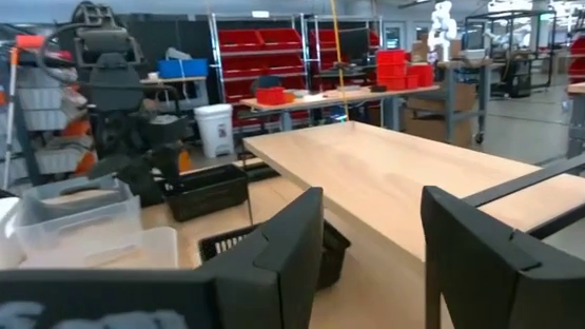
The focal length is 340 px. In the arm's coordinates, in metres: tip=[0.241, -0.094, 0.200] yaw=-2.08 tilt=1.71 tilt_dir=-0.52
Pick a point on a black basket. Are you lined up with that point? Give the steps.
Black basket: pixel (333, 258)
Where the gripper would land if lowered straight down: below the image
Error right in the image ≈ -0.028 m
Error up in the image ≈ 0.245 m
Image right, in the arm's axes = (cos(yaw), sin(yaw)) = (cos(-2.08), sin(-2.08)) = (-0.487, -0.873)
Image up, in the arm's axes = (-sin(yaw), cos(yaw)) = (0.873, -0.487)
Move = error right · image right + error up · image up = -0.028 · (-0.487, -0.873) + 0.245 · (0.873, -0.487) = (0.228, -0.095) m
Goal = tip + move = (0.241, -0.094) + (0.228, -0.095) = (0.469, -0.189) m
Distance to move = √(0.228² + (-0.095)²) = 0.247 m
Lined up (within 0.02 m)? 0.247 ≥ 0.02, so no
